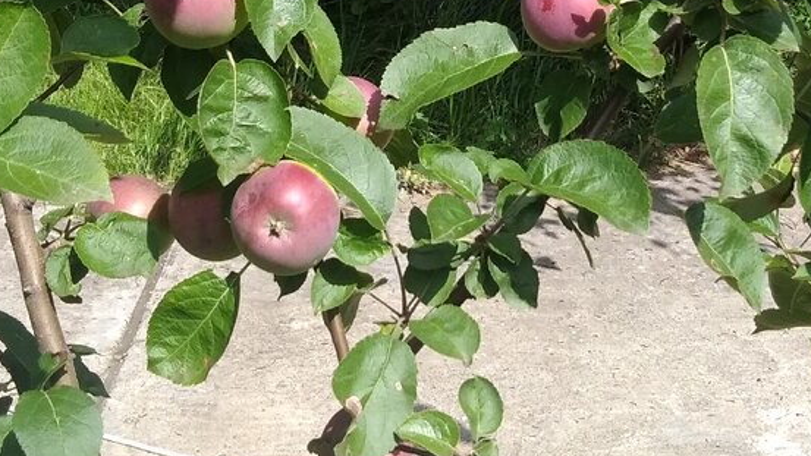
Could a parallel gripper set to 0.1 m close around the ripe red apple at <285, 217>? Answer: Yes.
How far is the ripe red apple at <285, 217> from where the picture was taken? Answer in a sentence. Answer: The camera is 1.25 m from the ripe red apple at <285, 217>.
